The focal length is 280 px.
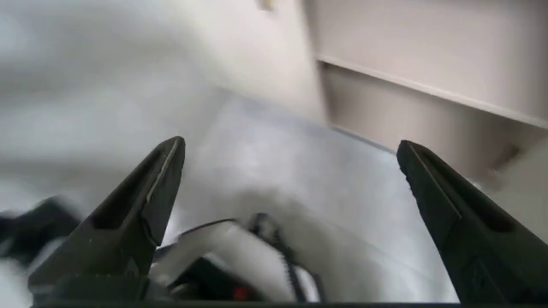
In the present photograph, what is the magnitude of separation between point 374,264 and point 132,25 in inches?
34.16

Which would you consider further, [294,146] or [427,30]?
[294,146]

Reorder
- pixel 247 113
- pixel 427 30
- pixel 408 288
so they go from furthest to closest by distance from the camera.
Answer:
pixel 247 113 > pixel 408 288 > pixel 427 30

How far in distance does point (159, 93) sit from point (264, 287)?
2.013 feet

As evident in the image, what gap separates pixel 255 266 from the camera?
2.275ft

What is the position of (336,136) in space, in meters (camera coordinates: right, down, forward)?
(0.188, -0.048, 0.822)

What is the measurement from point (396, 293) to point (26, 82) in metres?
0.98

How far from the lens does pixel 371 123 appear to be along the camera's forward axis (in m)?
0.77

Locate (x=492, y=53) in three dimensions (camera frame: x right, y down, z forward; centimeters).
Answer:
(34.2, -15.5, 43.1)

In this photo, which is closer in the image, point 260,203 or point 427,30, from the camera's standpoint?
point 427,30

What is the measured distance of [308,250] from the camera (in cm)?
77.0

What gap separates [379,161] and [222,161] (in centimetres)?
49.7

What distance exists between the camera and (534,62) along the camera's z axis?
0.41m

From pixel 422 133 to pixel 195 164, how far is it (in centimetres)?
71.1

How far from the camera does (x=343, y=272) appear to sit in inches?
28.63

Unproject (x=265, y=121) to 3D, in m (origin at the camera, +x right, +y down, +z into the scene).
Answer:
(-0.023, -0.102, 0.919)

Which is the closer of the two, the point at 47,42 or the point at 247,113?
the point at 47,42

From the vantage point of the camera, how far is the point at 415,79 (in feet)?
1.52

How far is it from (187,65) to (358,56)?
56.0cm

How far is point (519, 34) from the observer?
42.5cm

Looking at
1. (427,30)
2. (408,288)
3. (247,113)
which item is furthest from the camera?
(247,113)

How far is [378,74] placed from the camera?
49.1 centimetres

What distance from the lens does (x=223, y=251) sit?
709 mm
